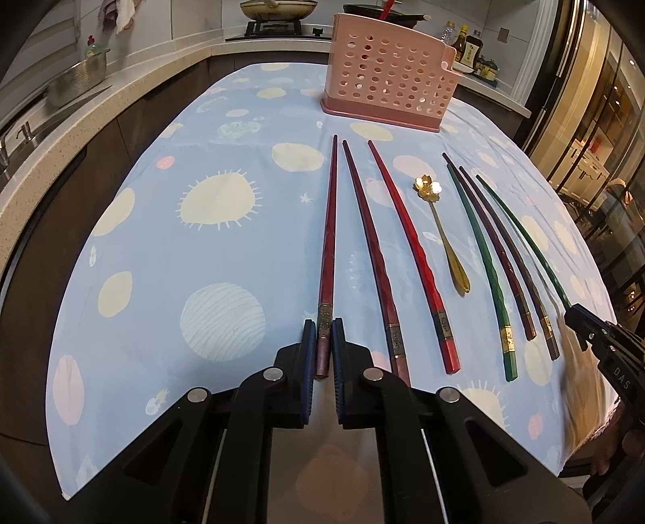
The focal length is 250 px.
<question>How far is point [488, 206] from where the picture was taken? Reply in plain English.</question>
<answer>Estimated at 220 mm.</answer>
<question>Please tell me the depth of point [222, 387] as seen from the camera. Reply in plain English.</question>
<answer>106 mm from the camera.</answer>
<question>Tell me the distance from the camera to point [361, 465]. Reply in plain English.</question>
<answer>I'd estimate 91 mm.</answer>
<question>What's the distance from my viewpoint to point [124, 353]? Reply in plain English.</question>
<answer>The camera is 103 mm from point [124, 353].</answer>
<question>Which is nearer to the camera, would you say: point [321, 316] or point [293, 130]? Reply in plain English.</question>
<answer>Closer: point [321, 316]</answer>
<question>Range to point [137, 386]? Reply in plain English.</question>
<answer>95 mm.</answer>
<question>Tell me the distance between point [361, 465] and point [488, 206]. Reply in plain English.</question>
<answer>The distance is about 260 mm.</answer>
